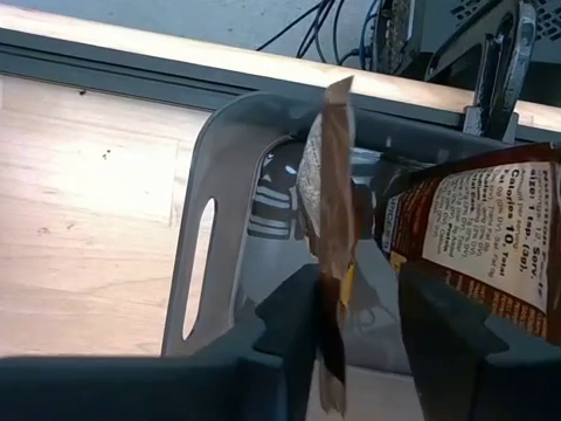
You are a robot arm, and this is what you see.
> The thin brown packet at column 469, row 223: nearer than 1.4 inches to the end effector's fingertips?
[A] Yes [B] No
B
